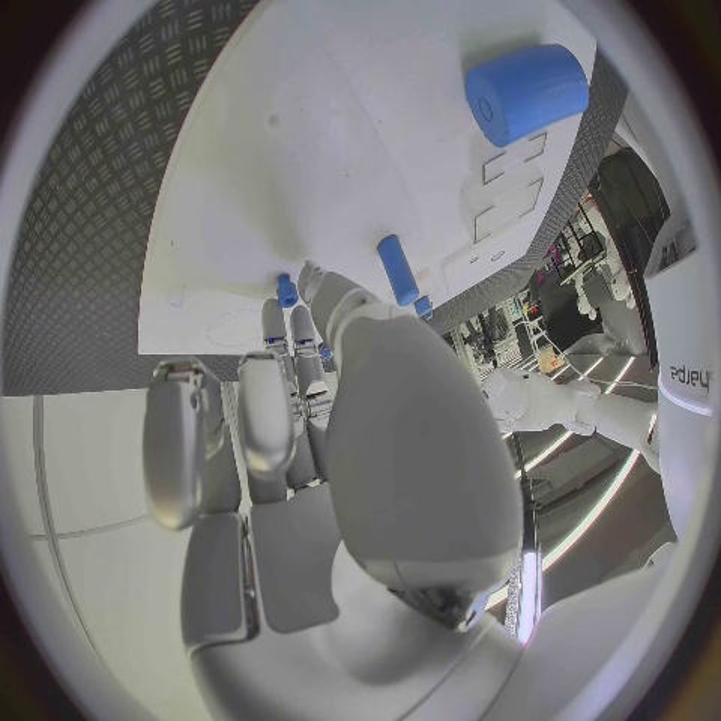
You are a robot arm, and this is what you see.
Prompt: Tell me if pixel <394, 170> is nearer to the camera than 6.4 cm. Return JSON.
Response: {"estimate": false}

Prompt: Tell me if the small peg at pixel <286, 290> is nearer to the camera than 8.7 cm. Return JSON.
Response: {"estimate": false}

Prompt: Tell me if pixel <484, 292> is nearer to the camera than 25 cm. Return JSON.
Response: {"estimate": false}

Prompt: Tell me if pixel <332, 265> is nearer to the camera than 35 cm. Return JSON.
Response: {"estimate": true}

Prompt: Tell me if pixel <298, 265> is nearer to the camera than 30 cm. Return JSON.
Response: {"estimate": true}

Prompt: Tell me if pixel <299, 143> is nearer to the camera than 3 cm. Return JSON.
Response: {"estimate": false}

Prompt: How far is pixel <418, 208> from where the picture was taken, in centimeters? Return JSON.
Response: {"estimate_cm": 12.5}

